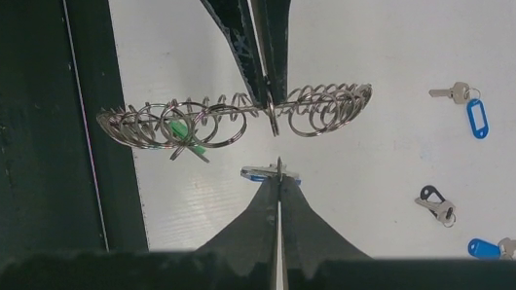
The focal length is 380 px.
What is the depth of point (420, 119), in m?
0.422
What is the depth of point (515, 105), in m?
0.458
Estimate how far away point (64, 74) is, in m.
0.324
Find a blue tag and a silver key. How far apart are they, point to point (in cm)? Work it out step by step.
Blue tag: pixel (479, 124), depth ≈ 44.3 cm
Silver key: pixel (458, 92), depth ≈ 43.3 cm
Offset in the image plane ≈ 4.6 cm
Depth offset = 44.3 - 43.3 = 1.0 cm
Distance = sqrt(offset in the image plane^2 + depth offset^2) = sqrt(4.6^2 + 1.0^2) = 4.7 cm
